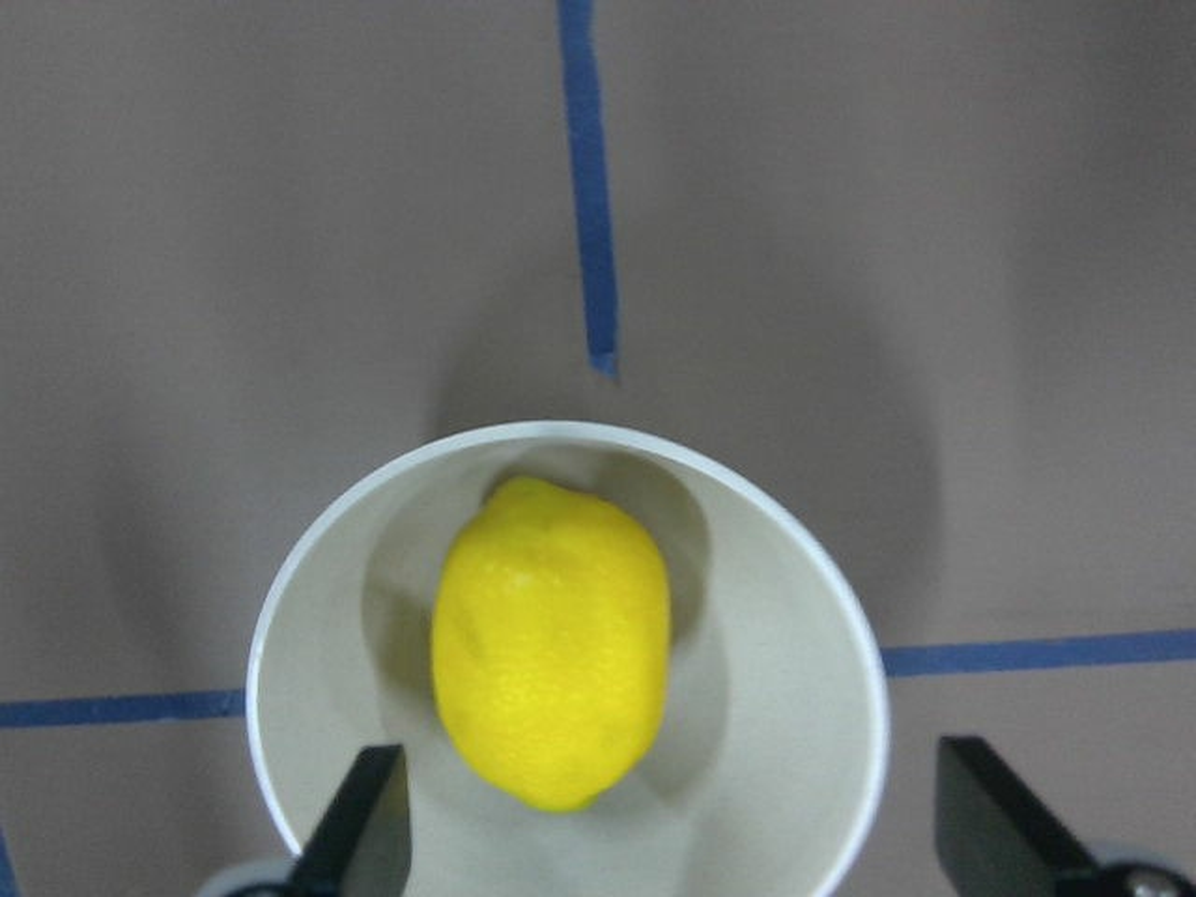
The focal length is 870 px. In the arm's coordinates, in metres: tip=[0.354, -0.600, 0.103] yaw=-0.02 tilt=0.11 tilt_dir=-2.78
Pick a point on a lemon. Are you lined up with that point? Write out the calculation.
Lemon: at (552, 643)
Where the gripper would land: (672, 633)
Error right in the image ≈ -0.028 m
Error up in the image ≈ 0.004 m
Image right, in the arm's axes = (cos(yaw), sin(yaw)) = (cos(-0.02), sin(-0.02)) = (1.000, -0.020)
Image up, in the arm's axes = (-sin(yaw), cos(yaw)) = (0.020, 1.000)
Move = error right × image right + error up × image up = -0.028 × (1.000, -0.020) + 0.004 × (0.020, 1.000) = (-0.028, 0.005) m
Target = tip + move = (0.354, -0.600) + (-0.028, 0.005) = (0.326, -0.595) m
Length of the move = √((-0.028)² + 0.005²) = 0.028 m
Lined up (within 0.02 m)? 0.028 ≥ 0.02, so no
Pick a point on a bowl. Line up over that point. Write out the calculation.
Bowl: at (787, 711)
Where the gripper would land: (672, 633)
Error right in the image ≈ 0.031 m
Error up in the image ≈ -0.026 m
Image right, in the arm's axes = (cos(yaw), sin(yaw)) = (cos(-0.02), sin(-0.02)) = (1.000, -0.020)
Image up, in the arm's axes = (-sin(yaw), cos(yaw)) = (0.020, 1.000)
Move = error right × image right + error up × image up = 0.031 × (1.000, -0.020) + (-0.026) × (0.020, 1.000) = (0.030, -0.027) m
Target = tip + move = (0.354, -0.600) + (0.030, -0.027) = (0.384, -0.627) m
Length of the move = √(0.030² + (-0.027)²) = 0.040 m
Lined up before moving (within 0.02 m)? 0.040 ≥ 0.02, so no
